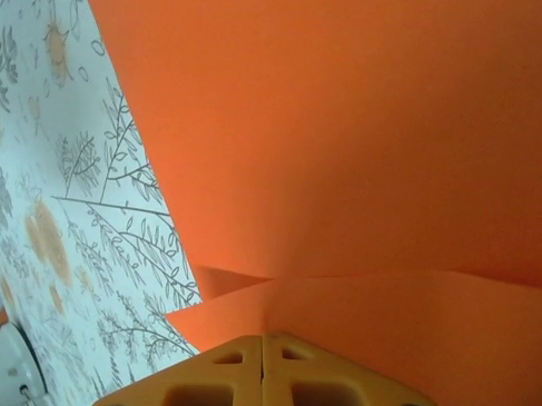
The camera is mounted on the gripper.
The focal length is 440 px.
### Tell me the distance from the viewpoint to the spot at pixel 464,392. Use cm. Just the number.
6.1

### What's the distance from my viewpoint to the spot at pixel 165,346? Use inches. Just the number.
5.7

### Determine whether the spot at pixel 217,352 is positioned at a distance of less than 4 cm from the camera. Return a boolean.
False

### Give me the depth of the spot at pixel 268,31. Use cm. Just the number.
7.2

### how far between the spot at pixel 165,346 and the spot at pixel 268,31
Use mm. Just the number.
110

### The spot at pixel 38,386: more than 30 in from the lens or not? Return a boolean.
False

